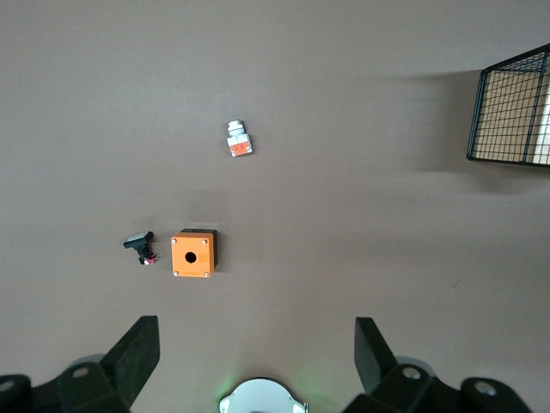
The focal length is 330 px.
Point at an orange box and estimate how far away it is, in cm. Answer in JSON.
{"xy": [193, 245], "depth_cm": 61.8}
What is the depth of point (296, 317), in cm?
70.4
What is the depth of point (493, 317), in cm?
67.8
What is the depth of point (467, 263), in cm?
65.8
